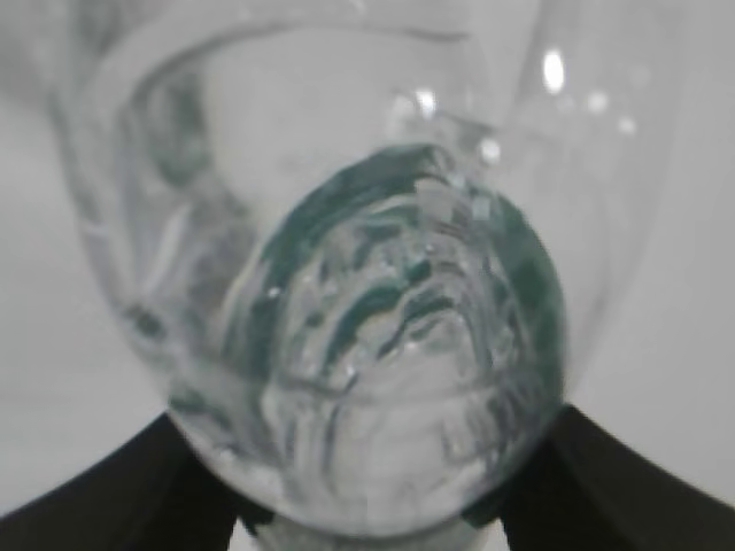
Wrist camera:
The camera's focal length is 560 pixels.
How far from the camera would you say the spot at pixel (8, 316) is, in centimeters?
Approximately 22.1 centimeters

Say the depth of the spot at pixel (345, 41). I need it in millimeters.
Approximately 289 millimeters

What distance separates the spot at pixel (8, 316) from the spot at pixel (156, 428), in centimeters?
Approximately 17.3 centimeters

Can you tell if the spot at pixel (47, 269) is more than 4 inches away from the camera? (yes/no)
Yes

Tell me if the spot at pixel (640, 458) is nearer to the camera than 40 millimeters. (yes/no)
No

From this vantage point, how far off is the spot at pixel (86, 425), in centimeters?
Approximately 25.5 centimeters

